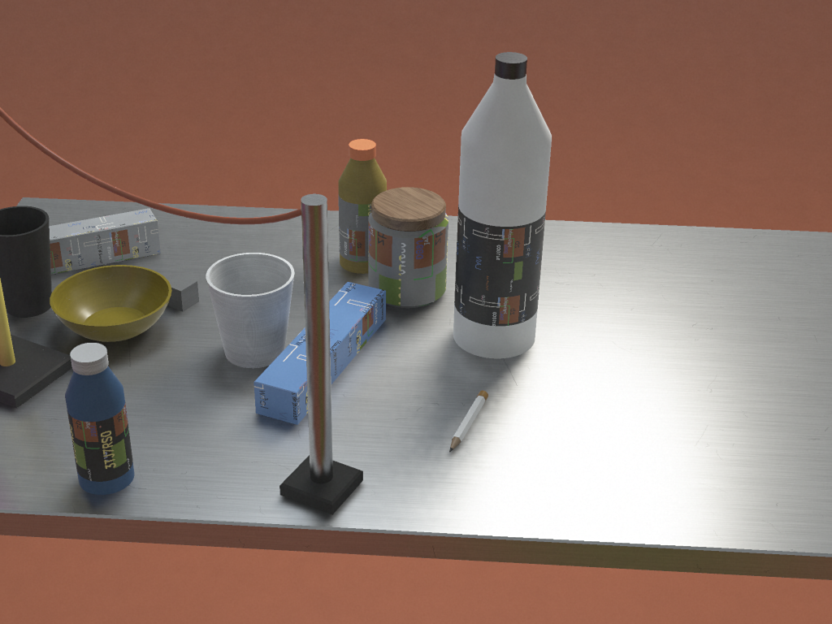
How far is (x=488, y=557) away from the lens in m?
1.065

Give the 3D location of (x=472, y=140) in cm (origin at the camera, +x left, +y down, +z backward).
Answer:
(-5.4, -16.3, -117.7)

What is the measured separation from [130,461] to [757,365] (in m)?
0.642

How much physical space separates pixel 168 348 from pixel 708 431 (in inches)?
21.83

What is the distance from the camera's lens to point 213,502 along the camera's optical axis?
3.555 feet

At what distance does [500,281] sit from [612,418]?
0.174 m

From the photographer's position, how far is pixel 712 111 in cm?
410.5

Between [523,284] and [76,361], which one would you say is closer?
[76,361]

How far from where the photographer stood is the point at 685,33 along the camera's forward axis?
4.768m

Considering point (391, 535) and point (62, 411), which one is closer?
point (391, 535)

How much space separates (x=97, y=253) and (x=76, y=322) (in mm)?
189

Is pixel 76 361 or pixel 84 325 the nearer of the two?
pixel 76 361

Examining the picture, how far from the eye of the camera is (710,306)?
4.533 feet

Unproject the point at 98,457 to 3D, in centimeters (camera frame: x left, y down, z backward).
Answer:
(27.5, 12.6, -106.8)

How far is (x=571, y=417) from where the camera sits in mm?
1200

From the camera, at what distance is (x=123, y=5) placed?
493.2 cm

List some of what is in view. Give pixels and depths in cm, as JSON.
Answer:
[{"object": "pencil", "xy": [469, 419], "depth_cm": 117.8}, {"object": "bottle", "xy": [357, 204], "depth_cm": 138.3}]

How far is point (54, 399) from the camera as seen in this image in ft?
3.968
